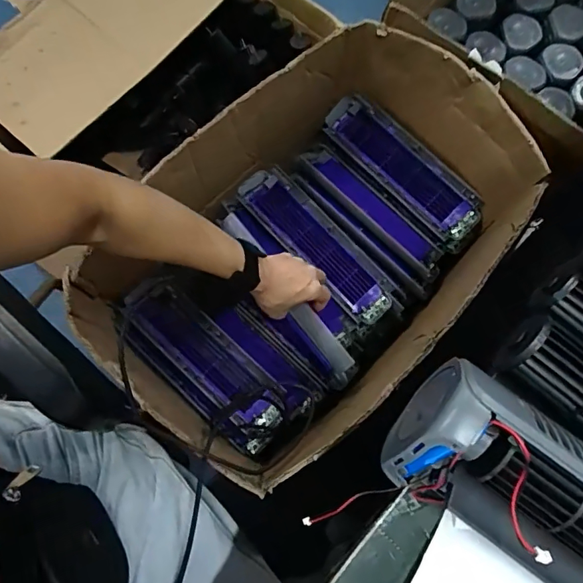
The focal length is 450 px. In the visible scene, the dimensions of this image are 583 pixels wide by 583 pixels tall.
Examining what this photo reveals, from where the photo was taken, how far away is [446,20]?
2.646 ft

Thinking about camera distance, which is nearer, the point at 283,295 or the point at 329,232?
the point at 283,295

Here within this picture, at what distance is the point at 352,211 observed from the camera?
27.47 inches

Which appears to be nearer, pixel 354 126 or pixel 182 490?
pixel 182 490

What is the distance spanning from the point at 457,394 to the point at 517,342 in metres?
0.080

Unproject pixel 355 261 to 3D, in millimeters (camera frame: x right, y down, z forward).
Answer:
(95, -44, 675)

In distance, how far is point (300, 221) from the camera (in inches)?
27.08

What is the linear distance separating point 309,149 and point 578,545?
64.9 centimetres

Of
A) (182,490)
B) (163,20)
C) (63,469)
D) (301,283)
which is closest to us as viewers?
(63,469)

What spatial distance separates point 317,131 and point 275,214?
6.86 inches

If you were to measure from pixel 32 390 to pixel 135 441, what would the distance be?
144mm

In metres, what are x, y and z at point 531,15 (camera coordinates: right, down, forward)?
(0.423, -0.486, 0.800)

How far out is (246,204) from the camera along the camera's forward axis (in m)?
0.685

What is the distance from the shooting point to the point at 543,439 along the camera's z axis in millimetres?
228

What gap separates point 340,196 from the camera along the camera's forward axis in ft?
2.281

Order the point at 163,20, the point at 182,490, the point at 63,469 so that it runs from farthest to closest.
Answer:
the point at 163,20, the point at 182,490, the point at 63,469

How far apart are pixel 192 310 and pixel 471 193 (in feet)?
1.492

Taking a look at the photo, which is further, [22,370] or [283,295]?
[283,295]

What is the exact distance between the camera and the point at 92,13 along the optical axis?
2.600 feet

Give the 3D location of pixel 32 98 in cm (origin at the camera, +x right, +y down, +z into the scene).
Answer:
(-46.0, -34.3, 80.7)

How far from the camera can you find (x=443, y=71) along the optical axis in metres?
0.601

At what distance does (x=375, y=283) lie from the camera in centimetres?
67.3

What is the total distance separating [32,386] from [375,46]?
0.578 m
